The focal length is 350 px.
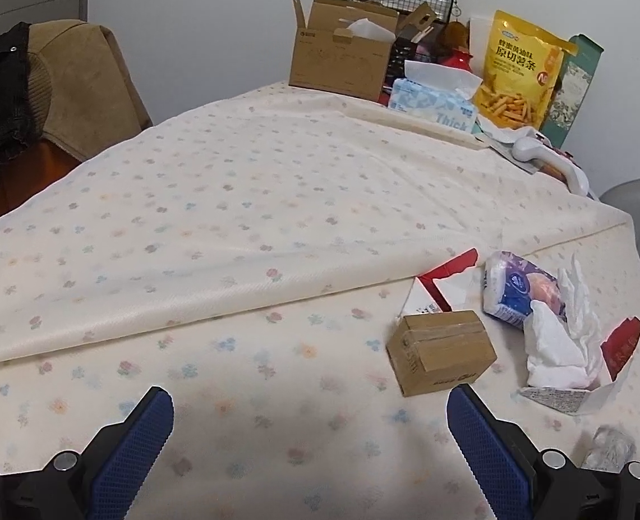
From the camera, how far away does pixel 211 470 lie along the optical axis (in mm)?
112

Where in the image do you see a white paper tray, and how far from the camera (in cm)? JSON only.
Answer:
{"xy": [584, 396], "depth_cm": 14.0}

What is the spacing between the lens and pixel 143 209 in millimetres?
226

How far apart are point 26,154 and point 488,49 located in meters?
0.92

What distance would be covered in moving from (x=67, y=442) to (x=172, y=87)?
1335 mm

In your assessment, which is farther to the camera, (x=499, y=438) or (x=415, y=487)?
(x=415, y=487)

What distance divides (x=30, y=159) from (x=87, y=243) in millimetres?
368

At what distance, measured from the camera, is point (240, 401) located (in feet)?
0.45

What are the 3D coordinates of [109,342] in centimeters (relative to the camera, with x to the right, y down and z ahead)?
(-10.4, 3.9, 14.4)

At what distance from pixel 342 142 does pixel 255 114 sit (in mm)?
120

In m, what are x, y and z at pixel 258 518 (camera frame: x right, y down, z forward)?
(-0.023, 0.097, 0.102)

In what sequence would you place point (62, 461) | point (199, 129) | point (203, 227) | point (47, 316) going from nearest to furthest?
1. point (62, 461)
2. point (47, 316)
3. point (203, 227)
4. point (199, 129)

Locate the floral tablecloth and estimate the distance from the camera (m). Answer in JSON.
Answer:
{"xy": [208, 248], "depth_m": 0.206}

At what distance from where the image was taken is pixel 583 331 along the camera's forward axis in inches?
6.48

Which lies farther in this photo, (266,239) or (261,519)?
(266,239)

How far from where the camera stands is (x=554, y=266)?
27.5 cm

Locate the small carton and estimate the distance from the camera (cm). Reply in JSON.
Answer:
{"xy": [441, 351], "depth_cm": 14.6}

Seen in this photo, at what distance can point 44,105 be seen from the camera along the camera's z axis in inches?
13.42

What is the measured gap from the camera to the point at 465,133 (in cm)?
44.9

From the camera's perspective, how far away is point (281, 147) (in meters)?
0.34
